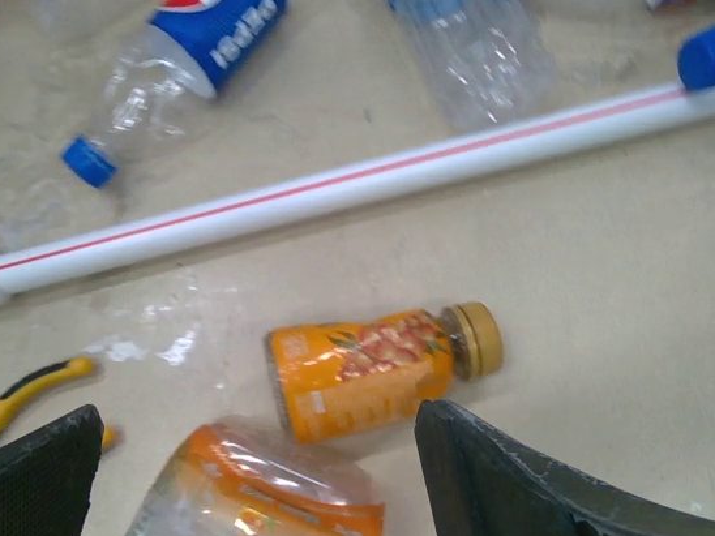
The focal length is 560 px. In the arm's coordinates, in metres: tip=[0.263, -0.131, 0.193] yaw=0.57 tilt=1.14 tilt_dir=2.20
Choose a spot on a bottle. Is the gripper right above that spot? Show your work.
Bottle: pixel (356, 372)
Spot straight below the gripper: (315, 445)
Offset right in the image ≈ 0.022 m
Offset up in the image ≈ 0.032 m
Image right, in the arm's axes = (cos(yaw), sin(yaw)) = (cos(0.57), sin(0.57)) = (0.842, 0.540)
Image up, in the arm's axes = (-sin(yaw), cos(yaw)) = (-0.540, 0.842)
Move = offset right × image right + offset up × image up = 0.022 × (0.842, 0.540) + 0.032 × (-0.540, 0.842) = (0.001, 0.039) m
Goal = tip + move = (0.263, -0.131) + (0.001, 0.039) = (0.264, -0.092) m
Length of the move = √(0.001² + 0.039²) = 0.039 m
Lined up (within 0.02 m)? 0.039 ≥ 0.02, so no
